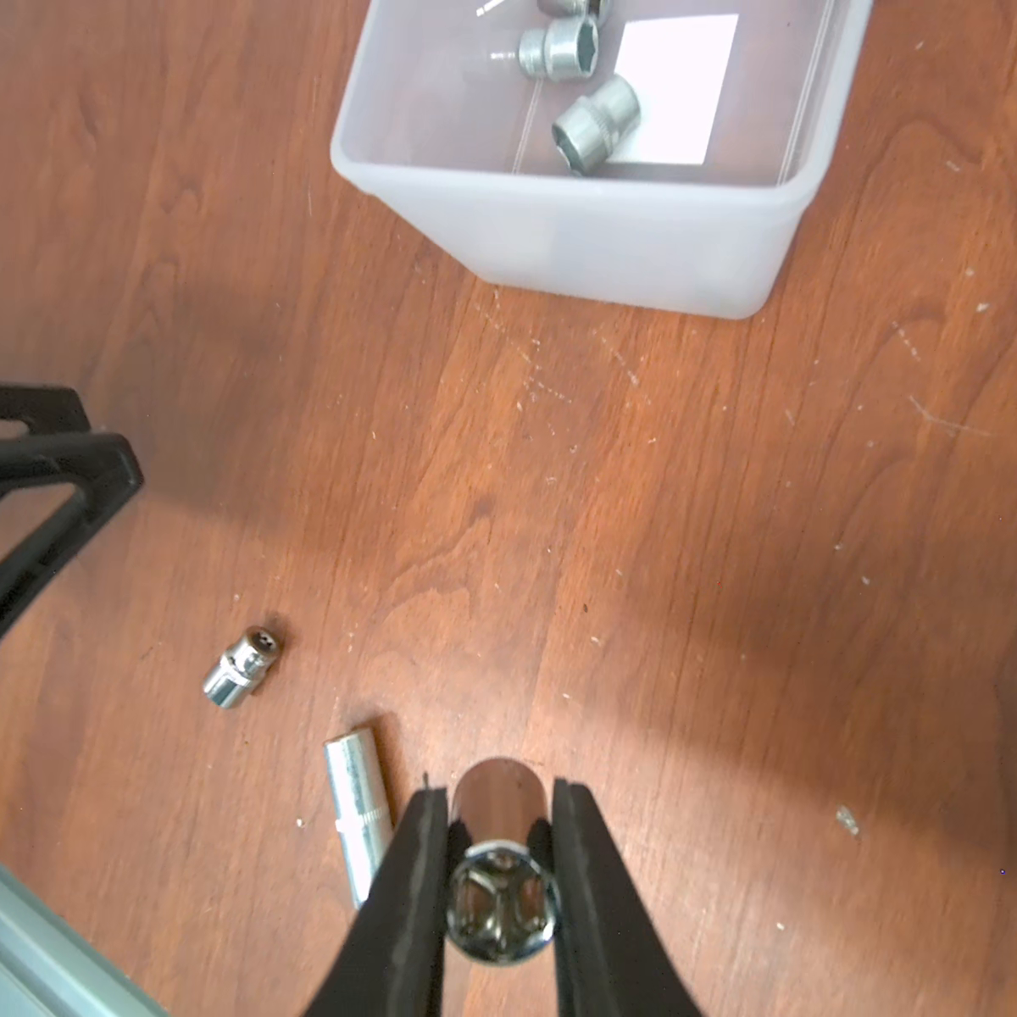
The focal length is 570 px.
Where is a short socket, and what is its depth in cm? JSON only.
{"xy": [601, 118], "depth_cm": 17.8}
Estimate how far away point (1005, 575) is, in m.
0.14
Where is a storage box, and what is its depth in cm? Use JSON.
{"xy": [675, 238], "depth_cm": 12.0}
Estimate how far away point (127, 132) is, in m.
0.30
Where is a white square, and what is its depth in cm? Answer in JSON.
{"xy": [675, 51], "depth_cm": 18.3}
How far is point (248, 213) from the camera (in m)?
0.26
